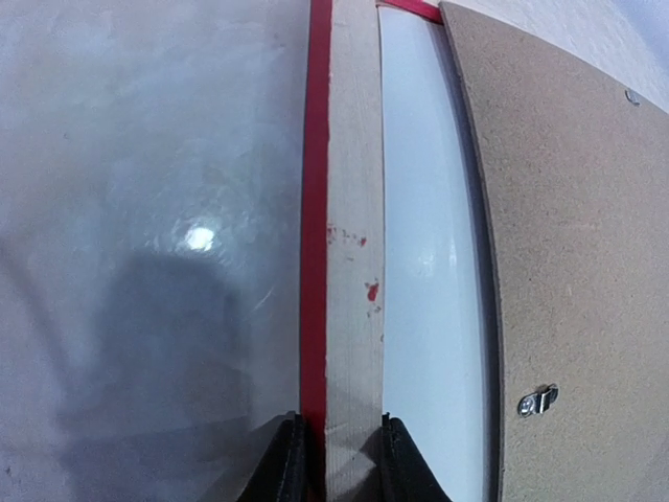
Give me the depth of pixel x=226, y=369. Give it in inches. Number only.
=> 3.6
How far back from pixel x=209, y=153 is pixel x=468, y=23 along the optical axis, in inches? Number only.
=> 1.9
Is the pale wood rail near x=349, y=261 at less than 6.5 inches from the camera?
=> Yep.
Is it pixel x=535, y=457 or pixel x=280, y=144 that's farther from the camera?
=> pixel x=535, y=457
Is pixel x=371, y=226 more remote from the camera than pixel x=535, y=461?
=> Nope.
Estimate the distance that separates pixel x=468, y=23 and the pale wood rail near x=349, y=261. Give it in inches. Number only.
=> 5.3
Distance of pixel x=535, y=461 relative to pixel x=209, y=153, in inches? Number only.
=> 7.0
I want to know how far pixel x=535, y=457 is from pixel x=371, y=226. Give it in inches. Number only.
=> 5.2
